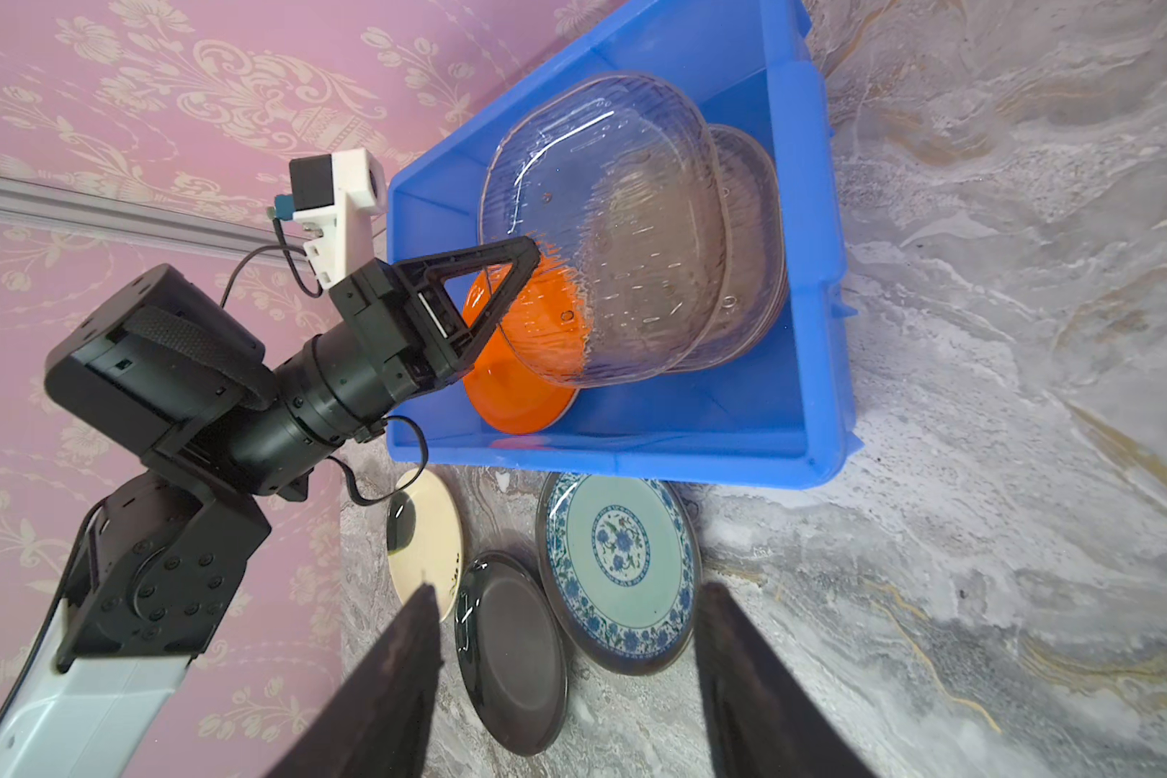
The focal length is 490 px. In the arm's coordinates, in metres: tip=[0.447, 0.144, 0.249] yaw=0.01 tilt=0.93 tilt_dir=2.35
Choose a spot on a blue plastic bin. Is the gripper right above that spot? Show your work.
Blue plastic bin: pixel (750, 422)
Where the gripper would land: (861, 490)
Gap right in the image ≈ -0.058 m
Gap up in the image ≈ 0.034 m
Image right, in the arm's axes = (cos(yaw), sin(yaw)) = (cos(0.01), sin(0.01)) = (1.000, 0.010)
Image up, in the arm's axes = (-sin(yaw), cos(yaw)) = (-0.010, 1.000)
Move = gap right × image right + gap up × image up = -0.058 × (1.000, 0.010) + 0.034 × (-0.010, 1.000) = (-0.058, 0.033) m
Target = tip + move = (0.447, 0.144) + (-0.058, 0.033) = (0.389, 0.177) m
Distance to move = √((-0.058)² + 0.033²) = 0.067 m
Lined up (within 0.02 m)? 0.067 ≥ 0.02, so no
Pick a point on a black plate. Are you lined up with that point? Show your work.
Black plate: pixel (511, 656)
Where the gripper would land: (861, 490)
Gap right in the image ≈ -0.287 m
Gap up in the image ≈ -0.162 m
Image right, in the arm's axes = (cos(yaw), sin(yaw)) = (cos(0.01), sin(0.01)) = (1.000, 0.010)
Image up, in the arm's axes = (-sin(yaw), cos(yaw)) = (-0.010, 1.000)
Move = gap right × image right + gap up × image up = -0.287 × (1.000, 0.010) + (-0.162) × (-0.010, 1.000) = (-0.285, -0.165) m
Target = tip + move = (0.447, 0.144) + (-0.285, -0.165) = (0.162, -0.021) m
Distance to move = √((-0.285)² + (-0.165)²) = 0.329 m
Lined up (within 0.02 m)? 0.329 ≥ 0.02, so no
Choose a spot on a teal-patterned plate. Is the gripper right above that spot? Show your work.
Teal-patterned plate: pixel (616, 539)
Where the gripper would land: (861, 490)
Gap right in the image ≈ -0.168 m
Gap up in the image ≈ -0.050 m
Image right, in the arm's axes = (cos(yaw), sin(yaw)) = (cos(0.01), sin(0.01)) = (1.000, 0.010)
Image up, in the arm's axes = (-sin(yaw), cos(yaw)) = (-0.010, 1.000)
Move = gap right × image right + gap up × image up = -0.168 × (1.000, 0.010) + (-0.050) × (-0.010, 1.000) = (-0.168, -0.052) m
Target = tip + move = (0.447, 0.144) + (-0.168, -0.052) = (0.279, 0.092) m
Distance to move = √((-0.168)² + (-0.052)²) = 0.176 m
Lined up (within 0.02 m)? 0.176 ≥ 0.02, so no
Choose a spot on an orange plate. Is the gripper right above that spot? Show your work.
Orange plate: pixel (520, 404)
Where the gripper would land: (861, 490)
Gap right in the image ≈ -0.248 m
Gap up in the image ≈ 0.045 m
Image right, in the arm's axes = (cos(yaw), sin(yaw)) = (cos(0.01), sin(0.01)) = (1.000, 0.010)
Image up, in the arm's axes = (-sin(yaw), cos(yaw)) = (-0.010, 1.000)
Move = gap right × image right + gap up × image up = -0.248 × (1.000, 0.010) + 0.045 × (-0.010, 1.000) = (-0.248, 0.043) m
Target = tip + move = (0.447, 0.144) + (-0.248, 0.043) = (0.199, 0.187) m
Distance to move = √((-0.248)² + 0.043²) = 0.252 m
Lined up (within 0.02 m)? 0.252 ≥ 0.02, so no
